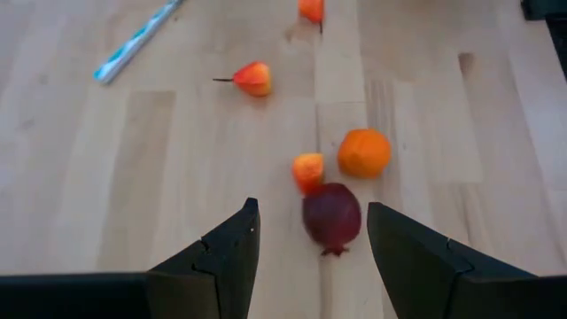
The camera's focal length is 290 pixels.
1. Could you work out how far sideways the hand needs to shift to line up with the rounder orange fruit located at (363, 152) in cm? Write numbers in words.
Right: five centimetres
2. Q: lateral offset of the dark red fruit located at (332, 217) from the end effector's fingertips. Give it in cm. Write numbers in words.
Right: two centimetres
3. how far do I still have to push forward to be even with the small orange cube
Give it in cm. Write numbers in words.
Eleven centimetres
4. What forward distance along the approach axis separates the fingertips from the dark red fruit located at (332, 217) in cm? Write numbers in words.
Seven centimetres
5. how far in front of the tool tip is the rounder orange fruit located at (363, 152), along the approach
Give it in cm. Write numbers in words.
Eleven centimetres
